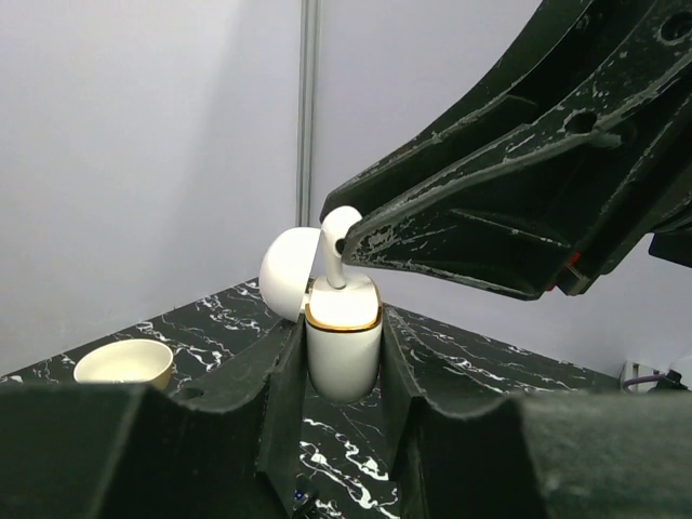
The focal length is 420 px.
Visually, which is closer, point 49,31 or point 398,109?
point 49,31

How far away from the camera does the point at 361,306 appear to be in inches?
4.83

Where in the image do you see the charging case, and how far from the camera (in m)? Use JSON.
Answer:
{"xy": [343, 351], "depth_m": 0.116}

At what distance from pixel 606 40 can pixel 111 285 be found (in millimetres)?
749

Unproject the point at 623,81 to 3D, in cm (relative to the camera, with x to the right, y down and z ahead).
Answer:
(7.7, -5.1, 11.7)

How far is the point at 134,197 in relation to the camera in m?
0.694

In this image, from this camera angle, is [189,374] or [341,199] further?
[189,374]

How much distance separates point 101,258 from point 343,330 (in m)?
0.686

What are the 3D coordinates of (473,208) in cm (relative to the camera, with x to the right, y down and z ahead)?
(4.1, -1.8, 13.9)

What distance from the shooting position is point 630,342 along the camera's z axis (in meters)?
0.731

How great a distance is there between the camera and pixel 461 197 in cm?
13.4

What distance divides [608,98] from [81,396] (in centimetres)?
14.0

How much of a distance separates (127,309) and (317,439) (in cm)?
43.3

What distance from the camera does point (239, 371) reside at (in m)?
0.087

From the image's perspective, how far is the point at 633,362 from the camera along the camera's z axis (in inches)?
28.93

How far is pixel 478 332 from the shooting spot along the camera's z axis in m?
0.813

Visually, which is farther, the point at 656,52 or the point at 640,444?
the point at 656,52

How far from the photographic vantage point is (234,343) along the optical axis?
2.356 feet
